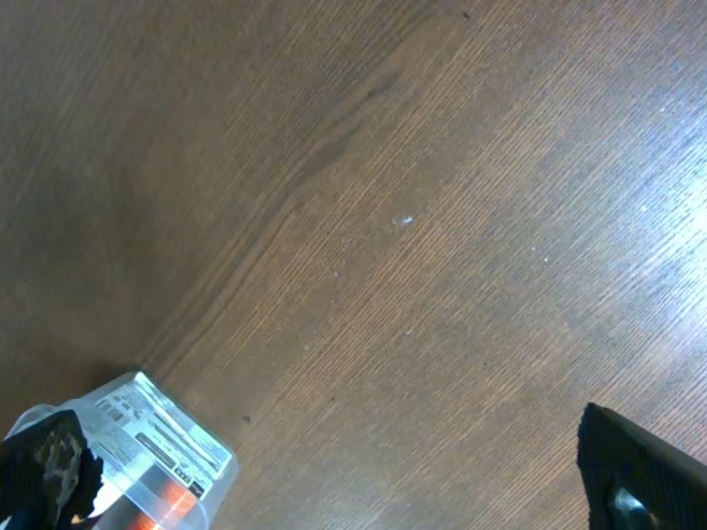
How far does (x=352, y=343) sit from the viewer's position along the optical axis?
1.060 ft

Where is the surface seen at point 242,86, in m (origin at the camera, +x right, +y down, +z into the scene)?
(-0.072, -0.116, 0.304)

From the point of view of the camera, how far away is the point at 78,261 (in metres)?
0.342

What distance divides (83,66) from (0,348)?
234 mm

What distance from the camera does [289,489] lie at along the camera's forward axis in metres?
0.348

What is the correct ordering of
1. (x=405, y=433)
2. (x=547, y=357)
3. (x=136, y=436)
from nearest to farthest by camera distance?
(x=136, y=436) < (x=547, y=357) < (x=405, y=433)

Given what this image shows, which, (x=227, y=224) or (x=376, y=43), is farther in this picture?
(x=227, y=224)

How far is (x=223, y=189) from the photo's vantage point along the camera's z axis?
0.317m

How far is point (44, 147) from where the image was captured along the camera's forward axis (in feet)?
1.084

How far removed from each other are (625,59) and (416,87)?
0.114 m

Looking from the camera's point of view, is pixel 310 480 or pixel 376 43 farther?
pixel 310 480

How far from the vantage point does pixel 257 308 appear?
328 millimetres

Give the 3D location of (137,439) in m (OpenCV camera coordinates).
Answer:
(-0.133, 0.107, 0.283)

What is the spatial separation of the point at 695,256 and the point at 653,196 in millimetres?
42

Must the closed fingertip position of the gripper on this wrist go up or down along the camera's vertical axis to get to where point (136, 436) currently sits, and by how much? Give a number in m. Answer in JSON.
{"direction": "down", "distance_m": 0.071}

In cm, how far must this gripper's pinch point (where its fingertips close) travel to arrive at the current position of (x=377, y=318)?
22.4

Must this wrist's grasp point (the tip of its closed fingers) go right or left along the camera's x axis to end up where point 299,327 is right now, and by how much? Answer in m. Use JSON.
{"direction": "left", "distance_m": 0.029}

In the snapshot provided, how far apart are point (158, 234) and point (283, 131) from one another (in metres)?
0.116

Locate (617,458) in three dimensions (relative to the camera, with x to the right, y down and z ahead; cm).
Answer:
(4.3, 3.2, 8.1)

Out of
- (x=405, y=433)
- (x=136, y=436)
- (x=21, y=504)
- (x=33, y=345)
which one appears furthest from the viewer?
(x=33, y=345)

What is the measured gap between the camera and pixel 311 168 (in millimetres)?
307

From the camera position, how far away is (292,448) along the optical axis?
13.47 inches

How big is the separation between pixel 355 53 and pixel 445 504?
30.2 cm

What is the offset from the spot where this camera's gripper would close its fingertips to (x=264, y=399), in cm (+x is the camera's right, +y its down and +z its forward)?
(-5.6, 6.2, 24.4)

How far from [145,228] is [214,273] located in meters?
0.060

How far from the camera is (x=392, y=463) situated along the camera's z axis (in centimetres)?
33.3
